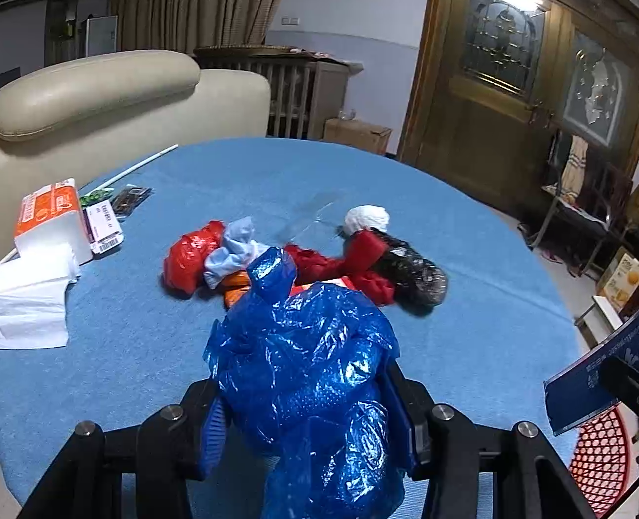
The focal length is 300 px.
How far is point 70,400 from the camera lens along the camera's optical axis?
6.29 inches

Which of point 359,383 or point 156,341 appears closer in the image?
point 359,383

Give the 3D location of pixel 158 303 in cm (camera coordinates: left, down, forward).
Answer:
(15.5, 4.1, 26.2)

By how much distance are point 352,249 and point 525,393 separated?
22.9 centimetres

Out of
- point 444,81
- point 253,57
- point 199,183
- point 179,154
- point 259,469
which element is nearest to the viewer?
point 259,469

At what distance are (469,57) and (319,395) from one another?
2754 mm

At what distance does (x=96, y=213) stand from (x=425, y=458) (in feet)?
1.49

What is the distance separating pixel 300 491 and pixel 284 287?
6.6 cm

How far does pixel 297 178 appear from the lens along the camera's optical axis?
0.54 m

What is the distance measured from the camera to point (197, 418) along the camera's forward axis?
0.233ft

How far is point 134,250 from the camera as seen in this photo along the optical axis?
318 millimetres

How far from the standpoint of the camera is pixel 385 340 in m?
0.10

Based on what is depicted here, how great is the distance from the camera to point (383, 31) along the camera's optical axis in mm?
1960

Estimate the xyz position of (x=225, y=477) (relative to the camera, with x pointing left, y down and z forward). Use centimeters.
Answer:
(5.9, 14.1, 15.1)

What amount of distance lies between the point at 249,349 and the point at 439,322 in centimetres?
25.3

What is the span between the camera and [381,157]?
74.1 cm

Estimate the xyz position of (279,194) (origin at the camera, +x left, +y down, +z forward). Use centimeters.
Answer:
(6.4, -10.6, 47.9)

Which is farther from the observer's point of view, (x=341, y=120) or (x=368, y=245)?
(x=341, y=120)

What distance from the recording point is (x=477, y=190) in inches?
95.67

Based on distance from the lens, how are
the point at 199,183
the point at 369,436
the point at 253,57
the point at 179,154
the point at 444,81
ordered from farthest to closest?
the point at 444,81 > the point at 253,57 > the point at 179,154 > the point at 199,183 > the point at 369,436

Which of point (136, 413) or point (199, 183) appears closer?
point (136, 413)

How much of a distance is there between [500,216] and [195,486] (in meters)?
2.76

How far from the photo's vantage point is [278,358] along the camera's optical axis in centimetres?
9.1
